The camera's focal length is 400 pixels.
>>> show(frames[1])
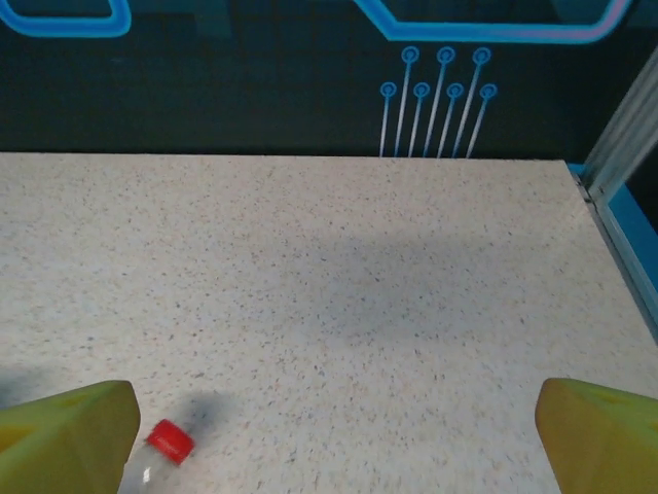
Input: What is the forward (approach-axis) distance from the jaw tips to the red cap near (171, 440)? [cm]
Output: 11.0 cm
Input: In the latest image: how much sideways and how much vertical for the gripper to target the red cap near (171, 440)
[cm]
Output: Left: 10.6 cm and down: 15.4 cm
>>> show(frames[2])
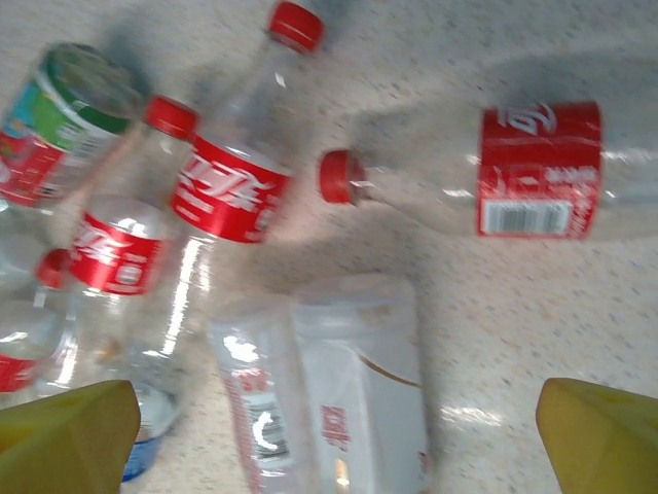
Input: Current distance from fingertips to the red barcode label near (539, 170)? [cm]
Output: 12.6 cm
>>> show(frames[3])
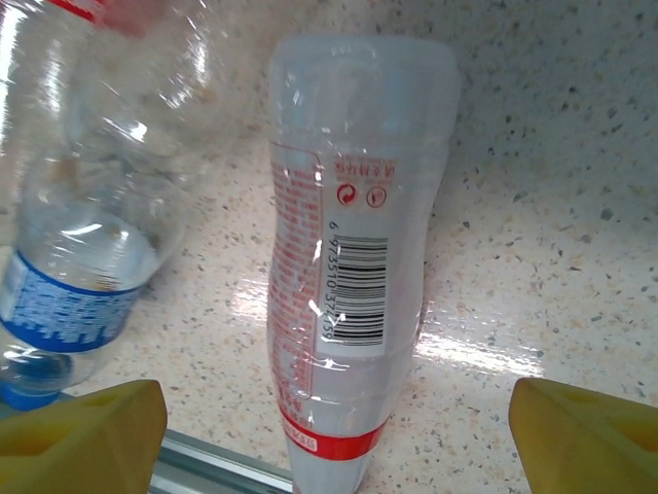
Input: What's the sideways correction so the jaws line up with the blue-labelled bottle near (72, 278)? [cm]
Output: Left: 10.6 cm
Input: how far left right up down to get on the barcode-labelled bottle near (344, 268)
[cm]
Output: Right: 0.3 cm and up: 1.6 cm
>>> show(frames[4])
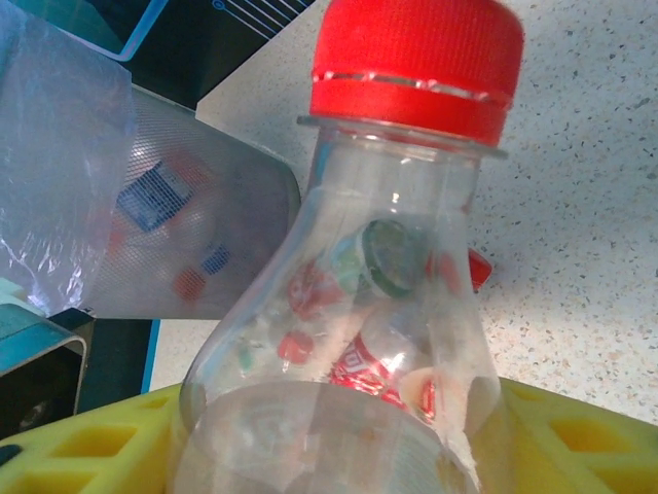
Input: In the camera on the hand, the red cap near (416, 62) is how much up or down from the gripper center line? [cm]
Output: Up: 7.1 cm
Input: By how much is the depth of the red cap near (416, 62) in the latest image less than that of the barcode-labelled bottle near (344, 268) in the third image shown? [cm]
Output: 5.9 cm
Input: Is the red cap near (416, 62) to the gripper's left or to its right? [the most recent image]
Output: Right
